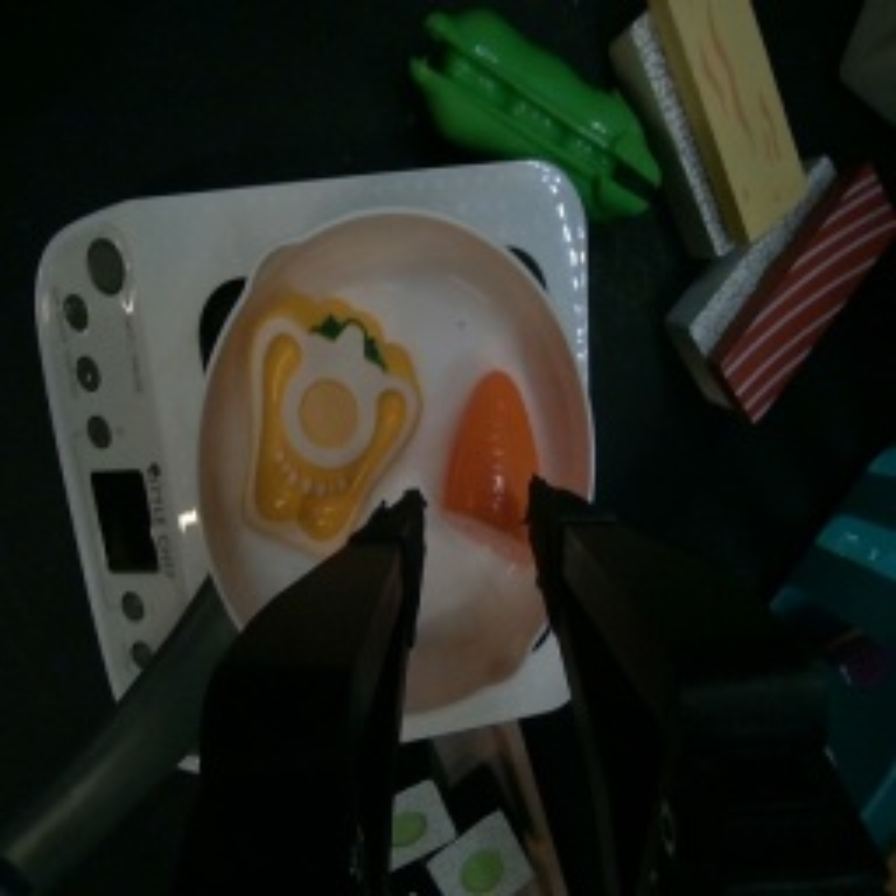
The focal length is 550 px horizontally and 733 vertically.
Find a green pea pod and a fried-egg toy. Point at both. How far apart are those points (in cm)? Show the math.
Green pea pod: pixel (551, 110), depth ≈ 17.6 cm
Fried-egg toy: pixel (313, 418), depth ≈ 16.6 cm
Gap across the image ≈ 10.5 cm
Depth gap = 17.6 − 16.6 = 1.0 cm
Total distance = √(gap across the image² + depth gap²) = √(10.5² + 1.0²) = 10.5 cm
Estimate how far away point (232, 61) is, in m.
0.19
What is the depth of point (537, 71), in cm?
17.3
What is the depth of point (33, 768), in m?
0.21
